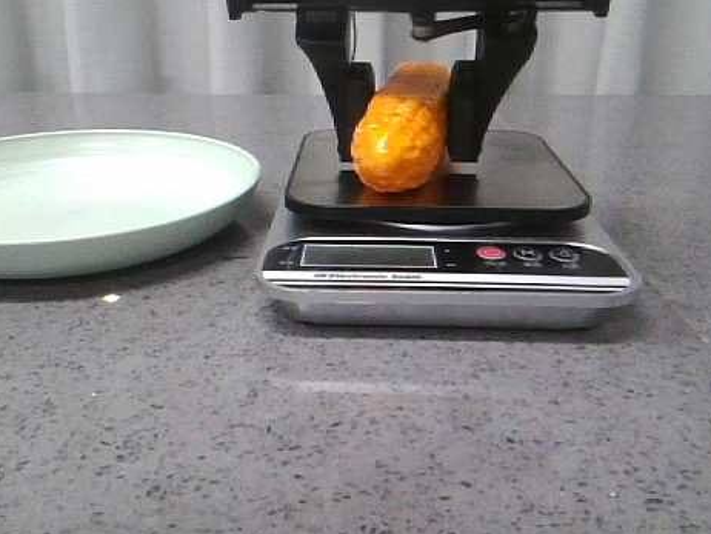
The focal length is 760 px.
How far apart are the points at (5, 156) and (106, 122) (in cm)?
33.1
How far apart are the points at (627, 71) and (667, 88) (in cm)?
10.1
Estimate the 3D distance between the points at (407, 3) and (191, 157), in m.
0.205
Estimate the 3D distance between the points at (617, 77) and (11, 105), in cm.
62.7
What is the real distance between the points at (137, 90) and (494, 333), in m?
0.610
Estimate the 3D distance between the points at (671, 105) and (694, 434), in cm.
69.6
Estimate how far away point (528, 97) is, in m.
0.816
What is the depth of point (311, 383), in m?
0.294
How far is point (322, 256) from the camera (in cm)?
32.0
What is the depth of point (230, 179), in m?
0.438
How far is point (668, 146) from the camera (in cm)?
85.1
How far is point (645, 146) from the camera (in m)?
0.856
